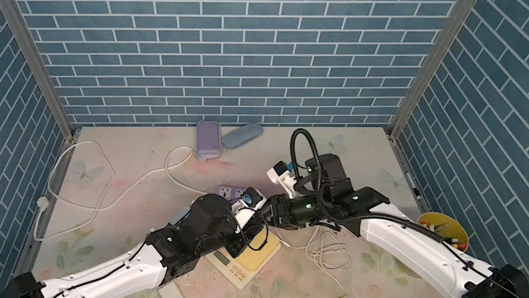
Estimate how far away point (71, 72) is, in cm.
108.4
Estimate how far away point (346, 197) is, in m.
0.617
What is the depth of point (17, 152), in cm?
96.4
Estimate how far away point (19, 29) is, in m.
0.941
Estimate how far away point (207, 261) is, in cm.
91.4
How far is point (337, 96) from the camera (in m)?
1.153
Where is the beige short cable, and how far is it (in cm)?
(340, 297), 85.6 cm
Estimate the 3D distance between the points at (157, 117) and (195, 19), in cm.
39.9
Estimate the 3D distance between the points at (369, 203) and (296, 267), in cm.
38.5
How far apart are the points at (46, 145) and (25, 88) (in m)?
0.206
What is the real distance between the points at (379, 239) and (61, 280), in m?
0.489
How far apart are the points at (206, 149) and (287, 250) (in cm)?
41.8
